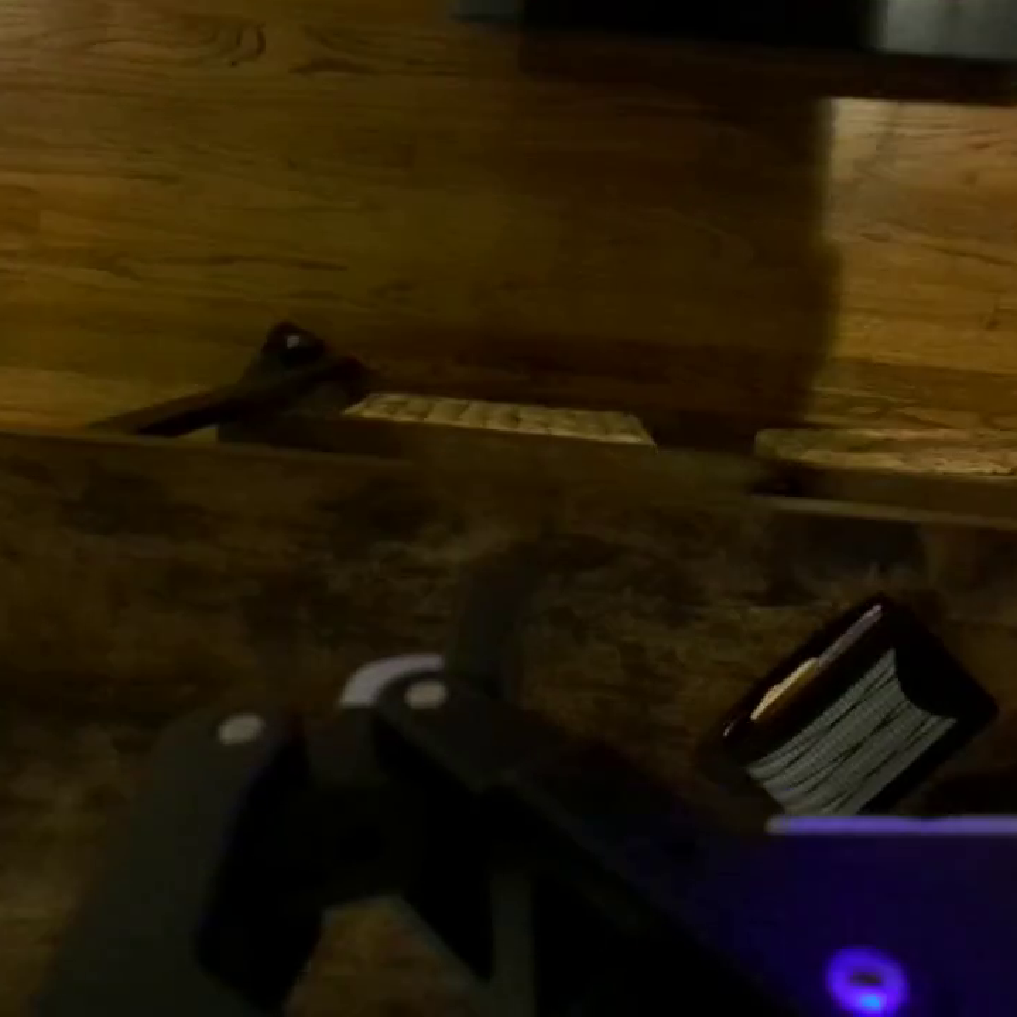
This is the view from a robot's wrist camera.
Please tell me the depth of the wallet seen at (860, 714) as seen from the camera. 49.9 centimeters
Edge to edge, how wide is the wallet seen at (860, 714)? 11.3 centimeters
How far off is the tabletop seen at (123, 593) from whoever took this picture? 50.0 centimeters
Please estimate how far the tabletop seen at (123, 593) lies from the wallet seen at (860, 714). 36.0 centimeters
